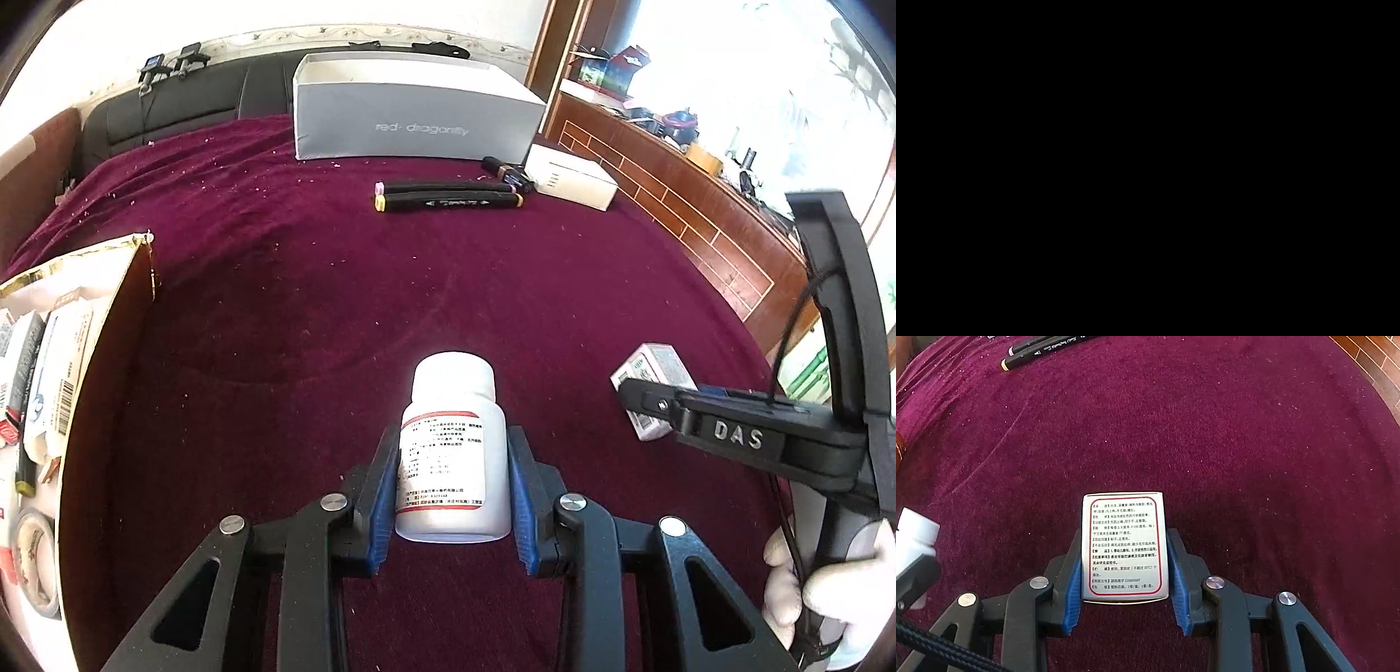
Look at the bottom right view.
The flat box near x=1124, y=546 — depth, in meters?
0.09 m

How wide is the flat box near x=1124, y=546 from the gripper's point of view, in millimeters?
34 mm

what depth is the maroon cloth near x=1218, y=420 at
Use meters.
0.15 m

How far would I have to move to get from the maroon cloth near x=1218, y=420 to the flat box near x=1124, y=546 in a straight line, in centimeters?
11 cm

